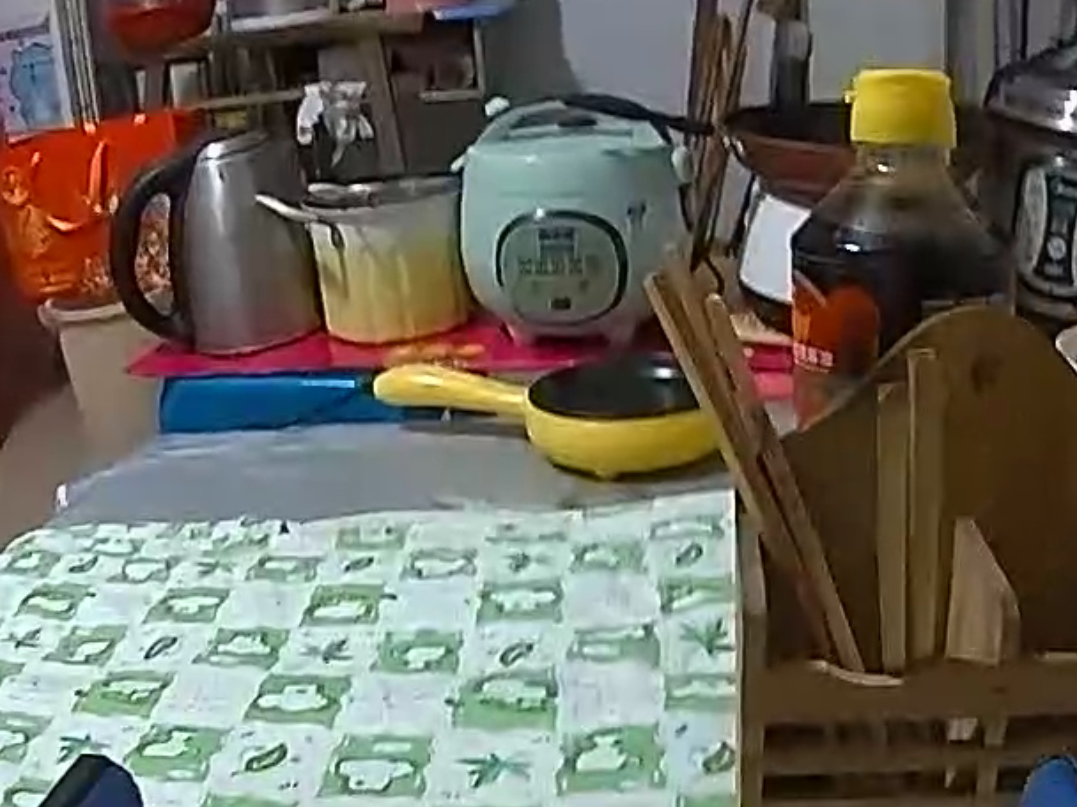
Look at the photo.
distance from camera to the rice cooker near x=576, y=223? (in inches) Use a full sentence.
Along the camera's viewing axis, the rice cooker near x=576, y=223 is 36.7 in out.

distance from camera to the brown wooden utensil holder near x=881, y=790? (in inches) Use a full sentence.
Along the camera's viewing axis, the brown wooden utensil holder near x=881, y=790 is 11.3 in out.

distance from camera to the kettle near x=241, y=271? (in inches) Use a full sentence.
Along the camera's viewing axis, the kettle near x=241, y=271 is 40.9 in out.

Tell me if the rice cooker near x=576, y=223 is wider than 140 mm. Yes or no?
yes

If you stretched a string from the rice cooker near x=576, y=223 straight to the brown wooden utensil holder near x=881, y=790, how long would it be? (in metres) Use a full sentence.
In the real scene, the rice cooker near x=576, y=223 and the brown wooden utensil holder near x=881, y=790 are separated by 0.716 m, point to point.

